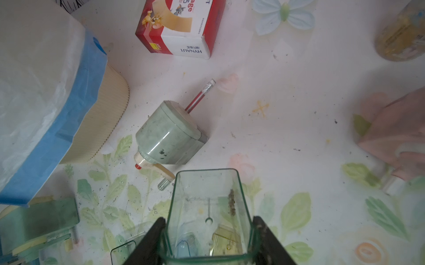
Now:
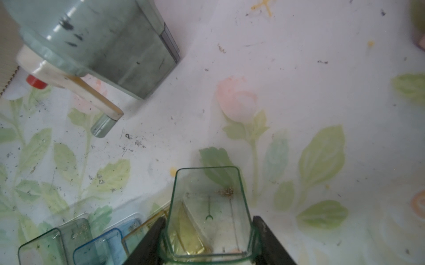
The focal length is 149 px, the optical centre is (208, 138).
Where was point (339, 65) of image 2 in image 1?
[307, 152]
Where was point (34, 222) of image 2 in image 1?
[113, 234]
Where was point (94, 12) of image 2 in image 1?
[173, 145]
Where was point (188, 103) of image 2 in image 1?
[211, 167]
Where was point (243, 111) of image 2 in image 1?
[245, 176]
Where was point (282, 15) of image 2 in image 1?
[271, 117]
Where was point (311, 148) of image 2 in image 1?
[289, 205]
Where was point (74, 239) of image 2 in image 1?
hidden
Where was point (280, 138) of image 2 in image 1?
[269, 197]
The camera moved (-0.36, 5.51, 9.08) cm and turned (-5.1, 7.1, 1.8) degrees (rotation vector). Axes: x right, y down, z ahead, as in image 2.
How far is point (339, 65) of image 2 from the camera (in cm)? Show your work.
Same point in image 1: (307, 152)
Lens distortion: small, but non-square pixels can throw off triangulation
Estimated depth ~ 12.9 cm
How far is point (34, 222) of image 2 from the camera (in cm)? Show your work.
Same point in image 1: (113, 234)
Lens distortion: small, but non-square pixels can throw off triangulation
Estimated depth ~ 16.5 cm
